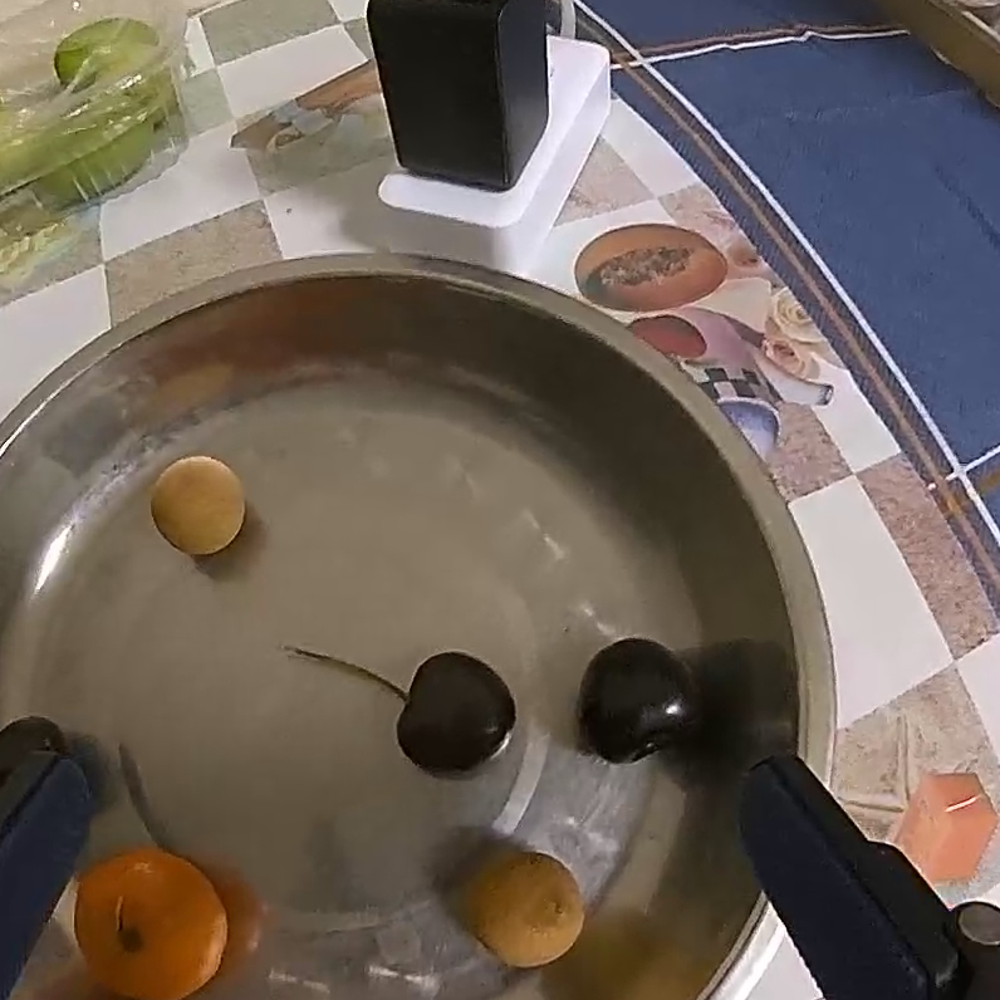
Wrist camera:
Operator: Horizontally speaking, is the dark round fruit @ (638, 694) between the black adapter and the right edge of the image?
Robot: Yes
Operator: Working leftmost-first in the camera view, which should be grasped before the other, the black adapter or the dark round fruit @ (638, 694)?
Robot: The black adapter
